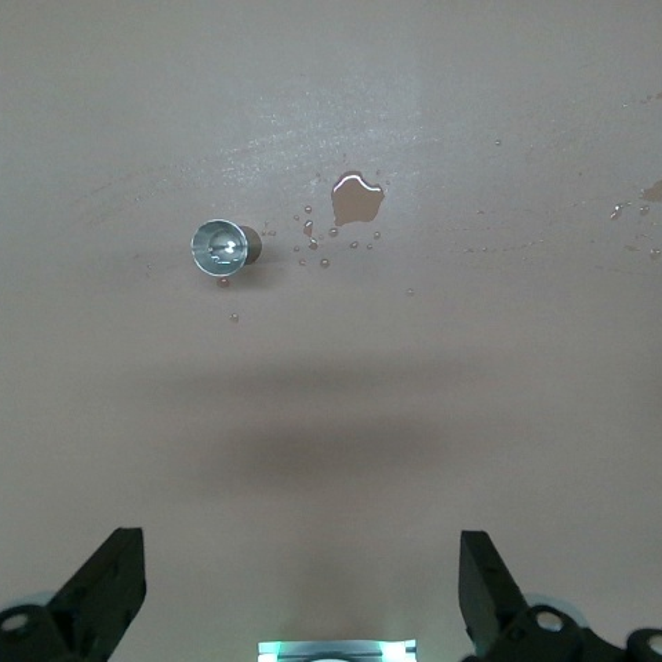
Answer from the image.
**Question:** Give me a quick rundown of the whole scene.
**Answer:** A small, shiny metal cup sits on a plain greyish surface, with a little pool of clear liquid and scattered droplets to its right. More drops are near the right edge of the frame. Two black gripper fingers show at the bottom corners, with a pale, shiny piece between them at the bottom edge.

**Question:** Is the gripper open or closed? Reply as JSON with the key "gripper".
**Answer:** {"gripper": "open"}

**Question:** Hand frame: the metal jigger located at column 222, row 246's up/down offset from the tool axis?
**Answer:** Up by 0.114 meters.

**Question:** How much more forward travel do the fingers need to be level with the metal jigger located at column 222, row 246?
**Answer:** 0.310 meters.

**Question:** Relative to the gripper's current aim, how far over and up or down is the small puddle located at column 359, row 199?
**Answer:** Right by 0.031 meters; up by 0.171 meters.

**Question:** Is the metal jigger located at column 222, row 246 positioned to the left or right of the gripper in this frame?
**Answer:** Left.

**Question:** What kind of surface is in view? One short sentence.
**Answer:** It's a plain, smooth grey-beige surface that's wet in places.

